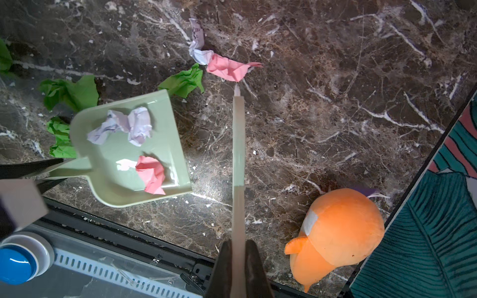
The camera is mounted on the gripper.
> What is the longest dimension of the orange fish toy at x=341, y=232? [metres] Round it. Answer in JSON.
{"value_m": 0.17}
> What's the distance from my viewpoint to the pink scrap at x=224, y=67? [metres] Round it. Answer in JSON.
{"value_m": 0.27}
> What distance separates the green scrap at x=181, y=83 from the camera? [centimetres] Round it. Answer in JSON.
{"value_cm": 27}
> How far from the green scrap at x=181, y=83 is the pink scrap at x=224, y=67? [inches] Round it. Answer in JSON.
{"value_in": 3}
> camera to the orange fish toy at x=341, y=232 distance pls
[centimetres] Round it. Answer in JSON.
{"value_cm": 25}
